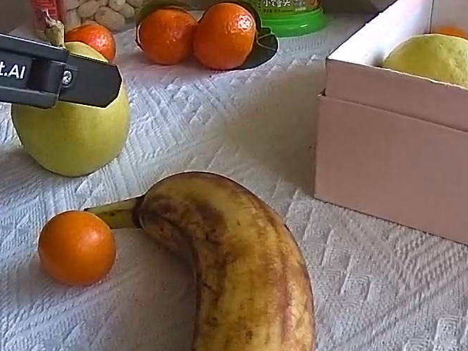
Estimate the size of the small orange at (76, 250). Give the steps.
Actual size ≈ 2.8 cm
Edge pixels: (76, 210), (76, 287)
Size in the image = 287 − 210 = 77 px
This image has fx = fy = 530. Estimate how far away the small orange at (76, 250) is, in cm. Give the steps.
Distance = focal length × actual size / size in the image = 530 × 2.8 / 77 = 19.3 cm
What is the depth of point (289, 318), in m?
0.14
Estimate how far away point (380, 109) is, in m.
0.19
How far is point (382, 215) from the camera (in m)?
0.22
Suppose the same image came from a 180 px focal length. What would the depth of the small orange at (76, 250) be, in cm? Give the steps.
Distance = focal length × actual size / size in the image = 180 × 2.8 / 77 = 6.5 cm
